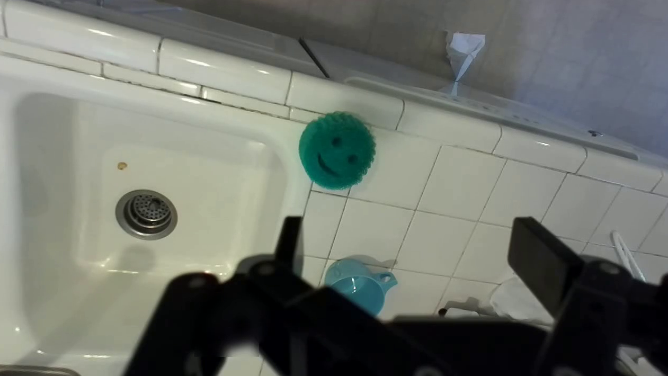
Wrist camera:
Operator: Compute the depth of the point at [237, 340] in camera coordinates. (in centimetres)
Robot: 11.5
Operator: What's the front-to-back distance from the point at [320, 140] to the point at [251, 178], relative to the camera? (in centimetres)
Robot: 25.7
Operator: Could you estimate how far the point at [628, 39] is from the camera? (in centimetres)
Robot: 133.0
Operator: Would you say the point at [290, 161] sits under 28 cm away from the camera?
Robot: No
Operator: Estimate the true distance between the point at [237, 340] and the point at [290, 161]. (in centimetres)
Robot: 43.6
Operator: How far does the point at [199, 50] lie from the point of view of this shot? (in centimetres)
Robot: 46.7
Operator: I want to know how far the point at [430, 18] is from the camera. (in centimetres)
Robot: 118.0
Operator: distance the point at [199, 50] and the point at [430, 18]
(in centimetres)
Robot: 91.5
